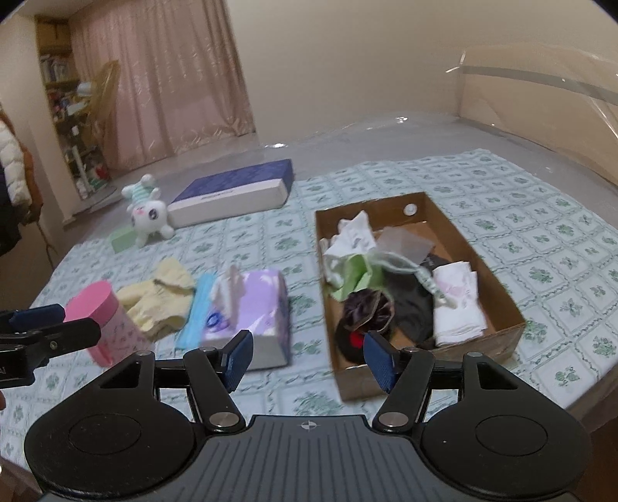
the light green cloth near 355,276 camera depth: 41.4 centimeters
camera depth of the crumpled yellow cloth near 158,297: 49.7 centimeters
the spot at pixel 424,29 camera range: 114.1 centimeters
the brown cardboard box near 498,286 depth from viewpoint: 29.4 centimeters
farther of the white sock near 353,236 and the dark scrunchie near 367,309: the white sock
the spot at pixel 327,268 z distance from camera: 44.5 centimeters
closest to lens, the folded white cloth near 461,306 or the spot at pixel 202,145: the folded white cloth near 461,306
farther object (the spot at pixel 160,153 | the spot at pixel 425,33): the spot at pixel 160,153
